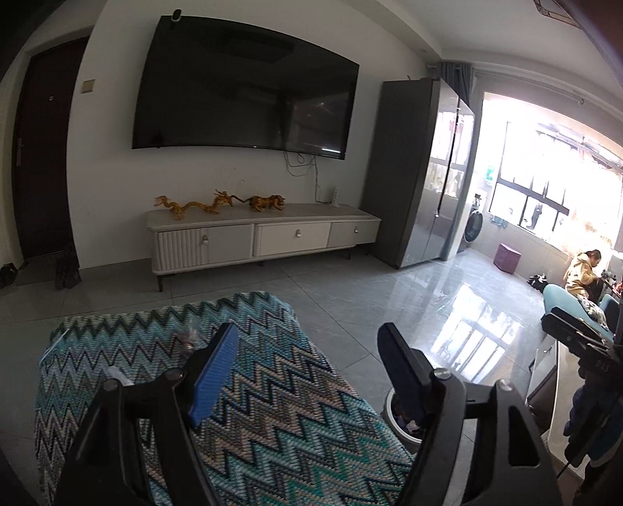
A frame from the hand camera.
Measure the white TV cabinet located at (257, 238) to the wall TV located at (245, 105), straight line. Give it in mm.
Looks like 880 millimetres.
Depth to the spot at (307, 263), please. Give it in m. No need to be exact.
Roughly 1.92 metres from the viewpoint.
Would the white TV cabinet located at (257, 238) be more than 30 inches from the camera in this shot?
yes
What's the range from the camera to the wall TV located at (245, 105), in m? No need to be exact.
Roughly 1.24 metres from the viewpoint.
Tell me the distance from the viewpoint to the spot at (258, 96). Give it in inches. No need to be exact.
I'd say 49 inches.
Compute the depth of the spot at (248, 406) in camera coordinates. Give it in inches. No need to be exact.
Roughly 13 inches.
